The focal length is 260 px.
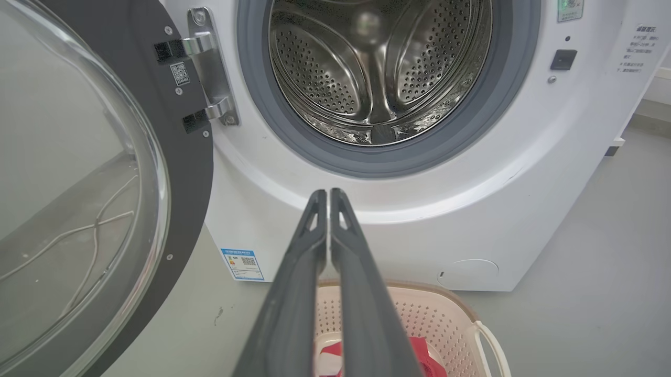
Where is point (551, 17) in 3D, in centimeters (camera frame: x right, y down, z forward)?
(23.3, -17.6, 26.4)

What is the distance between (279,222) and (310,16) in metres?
0.490

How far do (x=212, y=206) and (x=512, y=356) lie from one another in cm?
61.1

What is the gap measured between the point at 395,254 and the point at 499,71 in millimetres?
336

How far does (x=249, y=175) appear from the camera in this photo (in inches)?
16.06

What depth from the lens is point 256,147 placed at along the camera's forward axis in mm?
396

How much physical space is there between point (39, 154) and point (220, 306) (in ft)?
1.604

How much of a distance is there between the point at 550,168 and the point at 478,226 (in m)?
0.134

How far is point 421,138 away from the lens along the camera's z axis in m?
0.422

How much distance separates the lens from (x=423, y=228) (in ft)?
1.439

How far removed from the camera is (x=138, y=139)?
19.6 centimetres

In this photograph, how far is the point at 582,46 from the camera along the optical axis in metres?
0.275

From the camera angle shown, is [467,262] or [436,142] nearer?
[436,142]

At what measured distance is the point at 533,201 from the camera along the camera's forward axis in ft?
1.269

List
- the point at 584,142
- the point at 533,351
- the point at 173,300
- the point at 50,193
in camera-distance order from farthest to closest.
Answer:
the point at 173,300 > the point at 533,351 > the point at 584,142 > the point at 50,193

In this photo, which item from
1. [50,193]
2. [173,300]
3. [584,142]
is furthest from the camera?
[173,300]

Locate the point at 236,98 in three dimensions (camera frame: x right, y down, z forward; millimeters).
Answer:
(-131, -114, 352)

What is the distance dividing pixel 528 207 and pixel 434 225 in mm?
142

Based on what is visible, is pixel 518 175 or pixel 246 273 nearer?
pixel 518 175

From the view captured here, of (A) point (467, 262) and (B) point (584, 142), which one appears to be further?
(A) point (467, 262)

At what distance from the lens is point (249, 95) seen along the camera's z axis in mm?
349

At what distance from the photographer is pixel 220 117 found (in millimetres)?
364

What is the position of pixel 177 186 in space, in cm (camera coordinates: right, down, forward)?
(-18.0, 0.4, 30.0)
